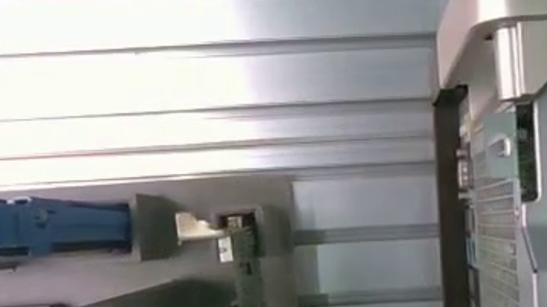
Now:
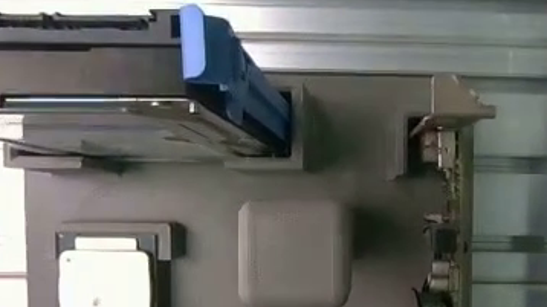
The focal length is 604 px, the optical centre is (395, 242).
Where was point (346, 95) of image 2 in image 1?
[187, 192]
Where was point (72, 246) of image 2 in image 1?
out of view
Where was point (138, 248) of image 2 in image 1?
out of view
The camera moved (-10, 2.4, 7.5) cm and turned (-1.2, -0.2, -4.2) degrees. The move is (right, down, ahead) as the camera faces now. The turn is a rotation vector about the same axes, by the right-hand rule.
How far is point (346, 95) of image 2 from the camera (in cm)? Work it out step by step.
Match in image 1: (187, 192)
Lens distortion: small
Without the rotation = (187, 192) rotated by (1.2, 0.2, 4.2) degrees = (194, 164)
Parallax in x = 194 - 346 = -152 px
Pixels from centre = 194 - 395 = -201 px
Depth = (focal length * move right - pixels from centre * move ahead) / parallax = (604 * (-10) - (-201) * 7.5) / (-152) = (-6040 - (-1507.5)) / (-152) = -4532.5 / (-152) = 29.8 cm
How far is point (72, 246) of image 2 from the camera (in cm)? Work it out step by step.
Match in image 1: out of view, so can't triangulate
Estimated depth: about 27.8 cm
